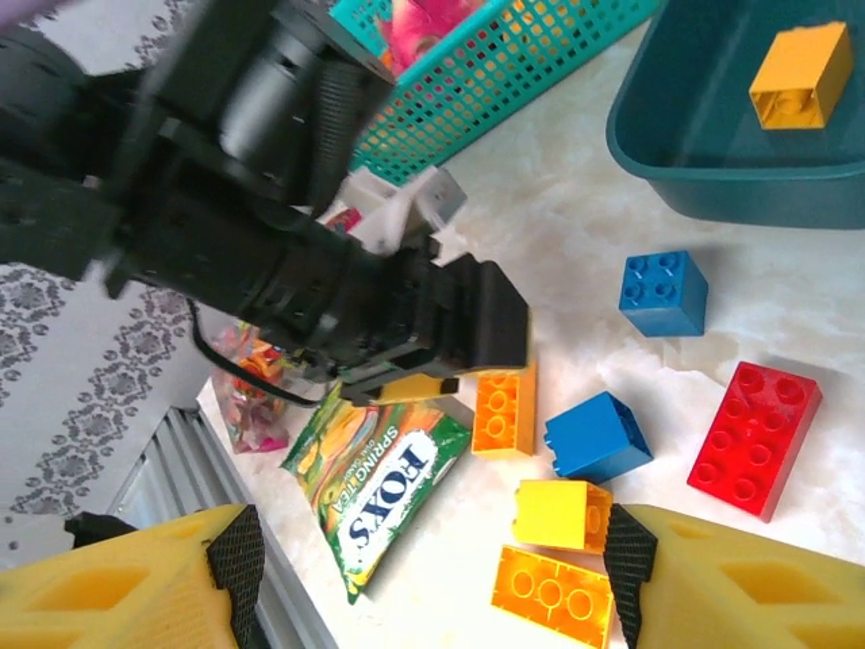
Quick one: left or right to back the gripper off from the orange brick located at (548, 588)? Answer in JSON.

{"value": "left"}

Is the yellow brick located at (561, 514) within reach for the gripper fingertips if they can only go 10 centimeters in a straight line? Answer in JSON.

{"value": false}

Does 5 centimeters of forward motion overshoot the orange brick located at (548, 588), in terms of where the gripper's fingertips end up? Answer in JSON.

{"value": false}

